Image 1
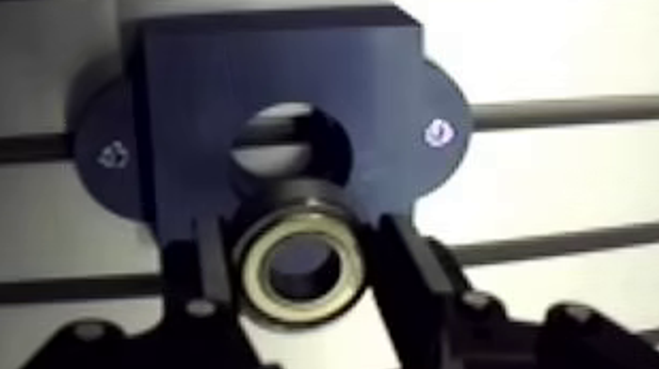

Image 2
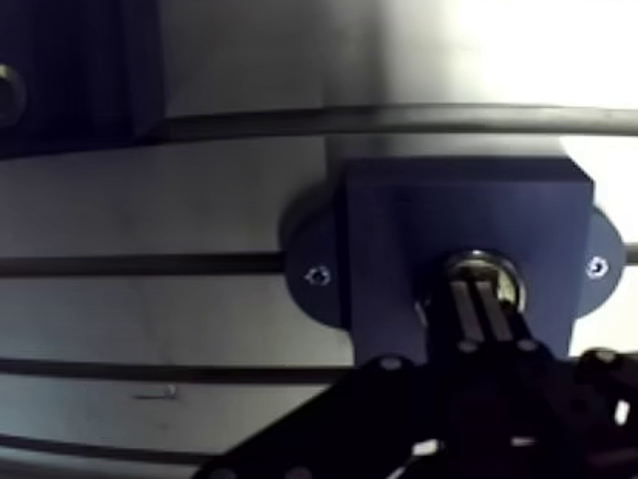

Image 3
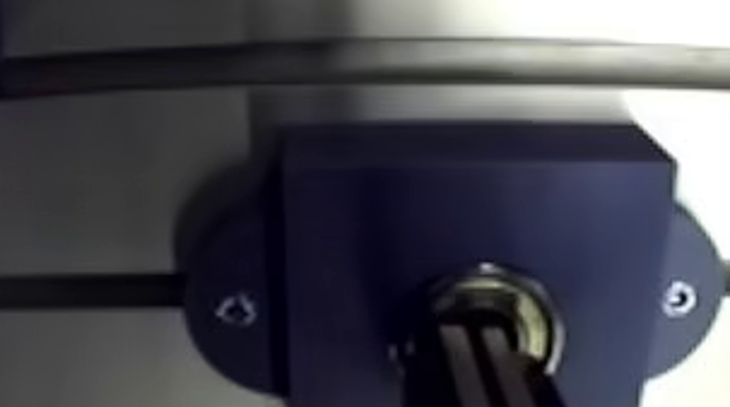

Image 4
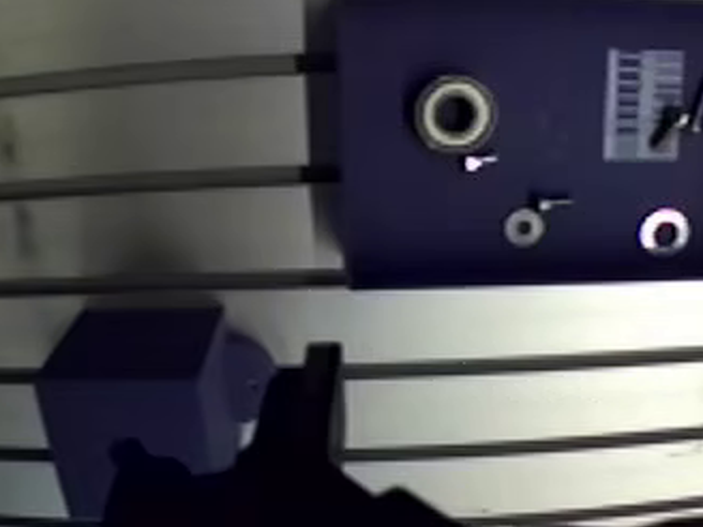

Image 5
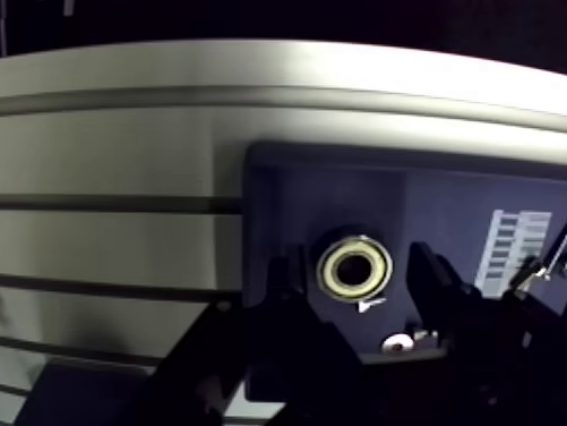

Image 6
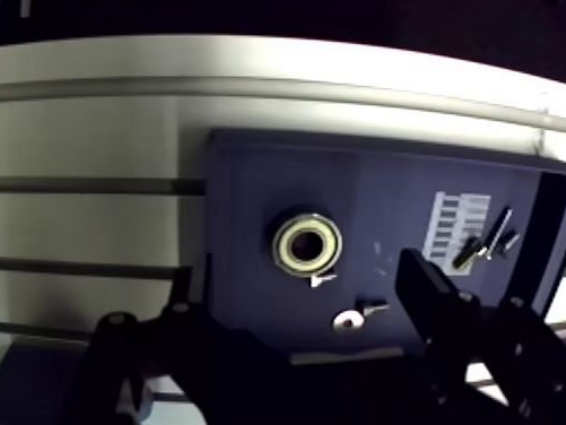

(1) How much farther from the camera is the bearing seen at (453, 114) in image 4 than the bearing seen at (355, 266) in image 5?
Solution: 15.4 centimeters
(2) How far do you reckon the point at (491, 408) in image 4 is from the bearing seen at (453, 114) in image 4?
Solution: 15.4 centimeters
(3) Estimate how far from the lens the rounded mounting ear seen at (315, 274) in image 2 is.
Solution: 20.1 centimeters
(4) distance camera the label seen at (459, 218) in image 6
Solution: 22.4 centimeters
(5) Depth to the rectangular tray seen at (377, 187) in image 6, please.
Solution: 21.2 centimeters
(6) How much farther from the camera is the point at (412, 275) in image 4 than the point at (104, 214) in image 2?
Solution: 16.4 centimeters
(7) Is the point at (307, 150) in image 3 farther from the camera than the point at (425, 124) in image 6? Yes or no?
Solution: No
